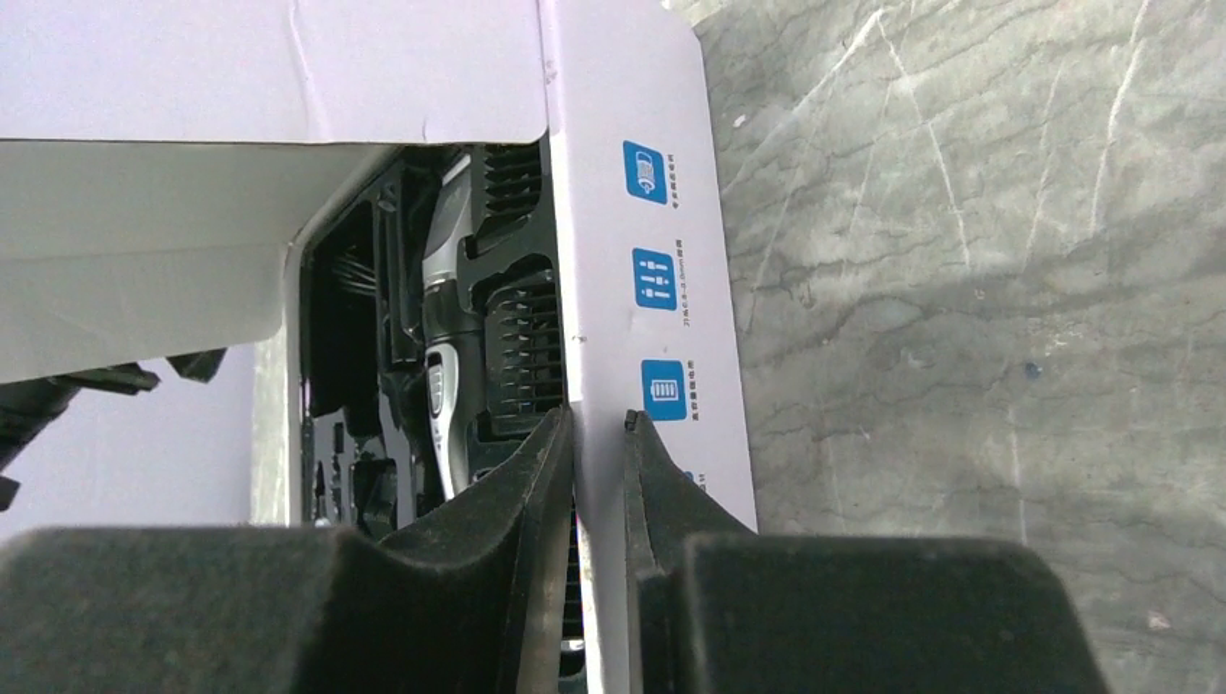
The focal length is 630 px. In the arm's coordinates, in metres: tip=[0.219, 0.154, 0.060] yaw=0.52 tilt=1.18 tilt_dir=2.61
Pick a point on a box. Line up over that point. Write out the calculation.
Box: at (206, 116)
Going straight down, the gripper lands at: (699, 418)
Gap right in the image ≈ -0.014 m
Gap up in the image ≈ 0.058 m
Image right, in the arm's axes = (cos(yaw), sin(yaw)) = (cos(0.52), sin(0.52)) = (0.868, 0.497)
Image up, in the arm's axes = (-sin(yaw), cos(yaw)) = (-0.497, 0.868)
Move = gap right × image right + gap up × image up = -0.014 × (0.868, 0.497) + 0.058 × (-0.497, 0.868) = (-0.041, 0.043) m
New position = tip + move = (0.219, 0.154) + (-0.041, 0.043) = (0.178, 0.197) m
Length of the move = √((-0.041)² + 0.043²) = 0.059 m
Lined up already (within 0.02 m)? 0.059 ≥ 0.02, so no
